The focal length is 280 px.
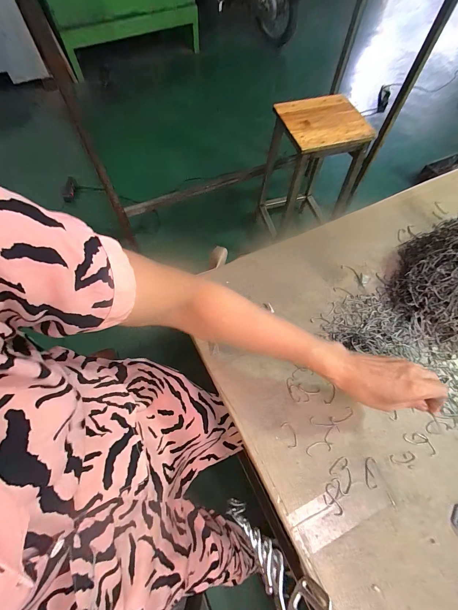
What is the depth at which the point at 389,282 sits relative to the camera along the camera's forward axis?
50.6 cm

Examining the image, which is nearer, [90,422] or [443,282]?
[90,422]

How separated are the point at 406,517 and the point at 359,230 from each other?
46.5 centimetres

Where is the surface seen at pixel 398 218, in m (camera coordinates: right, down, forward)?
(0.351, -0.180, 0.580)

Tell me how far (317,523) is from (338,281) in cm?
36.1

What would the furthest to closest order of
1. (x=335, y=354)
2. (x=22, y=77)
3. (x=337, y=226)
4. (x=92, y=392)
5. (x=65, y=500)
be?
(x=22, y=77)
(x=337, y=226)
(x=92, y=392)
(x=335, y=354)
(x=65, y=500)

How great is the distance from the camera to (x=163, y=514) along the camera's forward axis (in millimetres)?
444

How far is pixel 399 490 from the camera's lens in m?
0.358

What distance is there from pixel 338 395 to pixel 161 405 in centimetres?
28.1

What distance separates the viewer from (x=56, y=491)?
0.239 meters

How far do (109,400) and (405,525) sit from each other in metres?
0.401

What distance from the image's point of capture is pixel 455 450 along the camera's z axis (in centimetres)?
38.3

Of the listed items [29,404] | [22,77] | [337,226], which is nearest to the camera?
[29,404]

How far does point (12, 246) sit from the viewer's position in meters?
0.146

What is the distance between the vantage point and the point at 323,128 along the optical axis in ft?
3.409

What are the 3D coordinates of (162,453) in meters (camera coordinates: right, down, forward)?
(-0.105, 0.237, 0.447)

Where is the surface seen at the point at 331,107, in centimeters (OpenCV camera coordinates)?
(40.6, -77.9, 110.4)

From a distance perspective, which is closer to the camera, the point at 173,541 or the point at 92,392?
the point at 92,392

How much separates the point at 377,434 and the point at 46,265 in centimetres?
43.6

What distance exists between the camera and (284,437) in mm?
385

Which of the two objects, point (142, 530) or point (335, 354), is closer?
point (335, 354)

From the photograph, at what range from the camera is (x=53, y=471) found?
0.222 meters

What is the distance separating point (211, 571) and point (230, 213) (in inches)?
64.13
